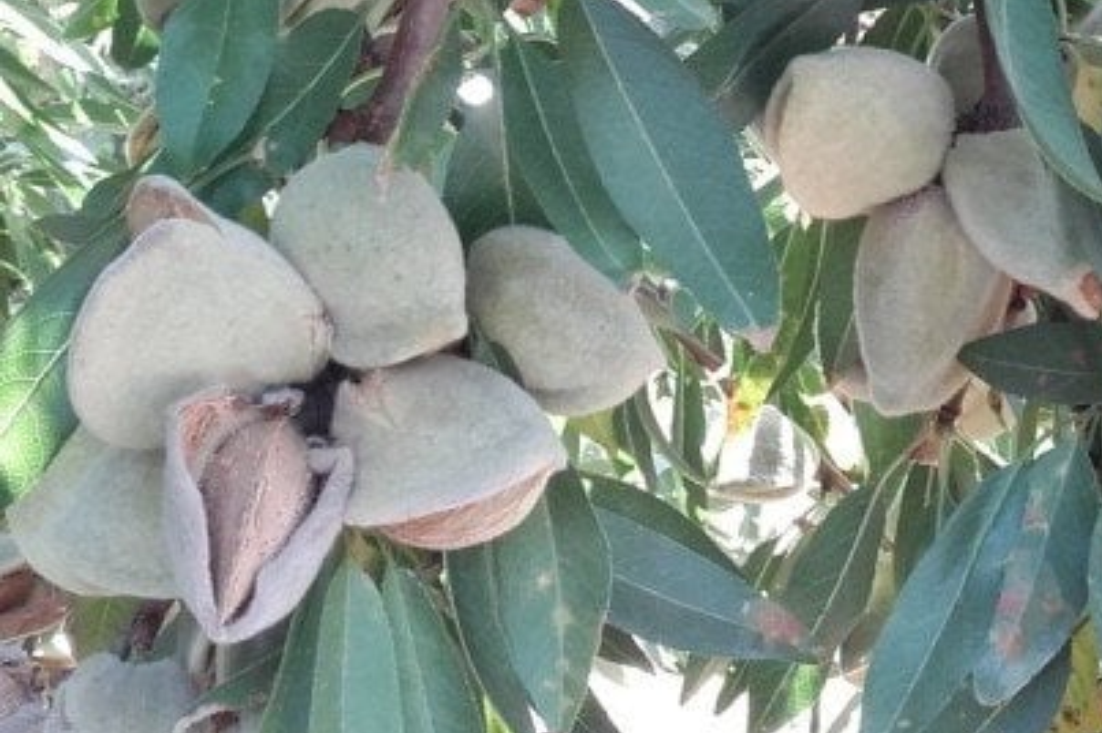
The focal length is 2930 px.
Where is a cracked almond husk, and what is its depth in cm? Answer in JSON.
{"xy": [190, 326], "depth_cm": 41.9}
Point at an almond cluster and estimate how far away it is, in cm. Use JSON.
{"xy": [920, 214], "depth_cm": 49.7}
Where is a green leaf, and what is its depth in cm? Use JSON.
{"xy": [233, 4], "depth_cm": 48.5}
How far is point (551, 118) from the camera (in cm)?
48.4
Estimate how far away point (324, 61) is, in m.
0.481
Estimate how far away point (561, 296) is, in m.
0.451
